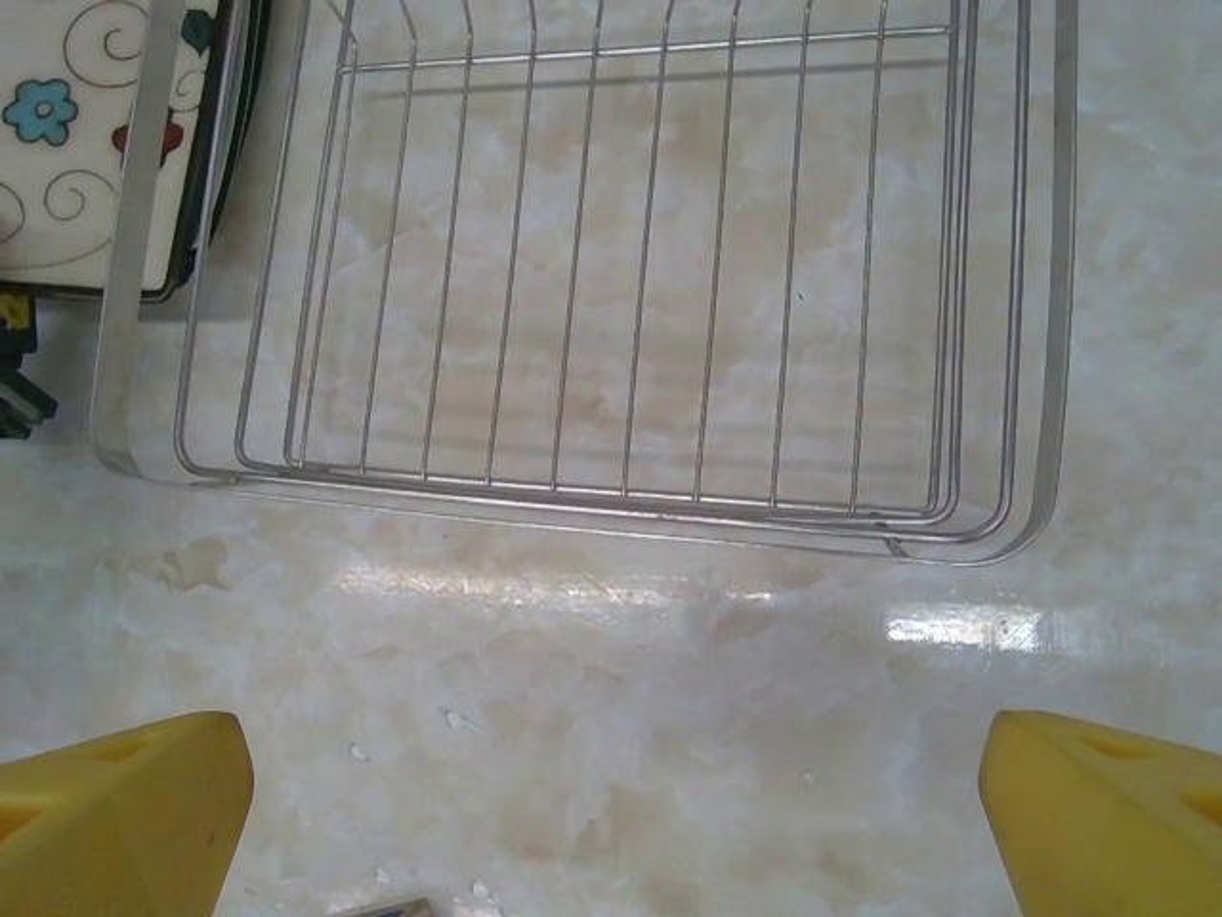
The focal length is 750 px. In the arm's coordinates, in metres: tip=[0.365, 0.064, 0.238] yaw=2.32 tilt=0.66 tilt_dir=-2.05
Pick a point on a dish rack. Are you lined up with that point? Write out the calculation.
Dish rack: at (676, 268)
Spot straight below the gripper: (750, 637)
Error right in the picture: about -0.026 m
Error up in the picture: about 0.162 m
Picture right, in the arm's axes = (cos(yaw), sin(yaw)) = (cos(2.32), sin(2.32)) = (-0.681, 0.732)
Picture up, in the arm's axes = (-sin(yaw), cos(yaw)) = (-0.732, -0.681)
Move = error right * picture right + error up * picture up = -0.026 * (-0.681, 0.732) + 0.162 * (-0.732, -0.681) = (-0.101, -0.129) m
Goal = tip + move = (0.365, 0.064) + (-0.101, -0.129) = (0.264, -0.065) m
Length of the move = sqrt((-0.101)^2 + (-0.129)^2) = 0.164 m
Lined up (within 0.02 m)? 0.164 >= 0.02, so no
